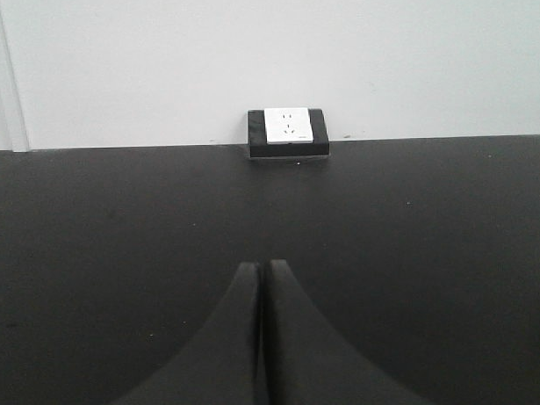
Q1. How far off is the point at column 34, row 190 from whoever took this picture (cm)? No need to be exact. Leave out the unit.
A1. 66

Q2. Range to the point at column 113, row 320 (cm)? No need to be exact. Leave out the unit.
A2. 39

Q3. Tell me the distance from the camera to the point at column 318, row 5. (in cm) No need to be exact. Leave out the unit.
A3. 77

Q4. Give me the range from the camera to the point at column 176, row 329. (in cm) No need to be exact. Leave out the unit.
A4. 38

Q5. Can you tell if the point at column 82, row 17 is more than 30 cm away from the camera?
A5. yes

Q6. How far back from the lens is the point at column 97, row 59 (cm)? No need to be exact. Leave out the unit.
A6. 78

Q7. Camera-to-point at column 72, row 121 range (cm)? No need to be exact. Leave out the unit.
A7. 82

